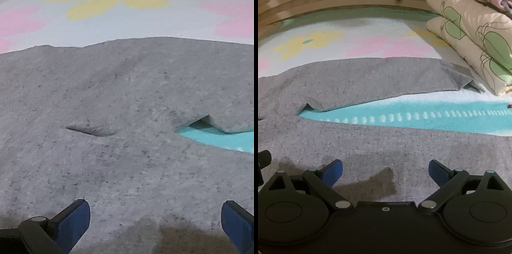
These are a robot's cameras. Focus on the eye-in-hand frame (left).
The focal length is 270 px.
* **the grey pants at pixel (94,119) depth (from camera):** 0.279 m
* **farther from lens, the spot at pixel (40,151) or the spot at pixel (225,34):** The spot at pixel (225,34)
* **est. distance the spot at pixel (225,34) to the grey pants at pixel (94,119):** 0.326 m
* **the spot at pixel (173,192) distance from viewpoint:** 0.221 m
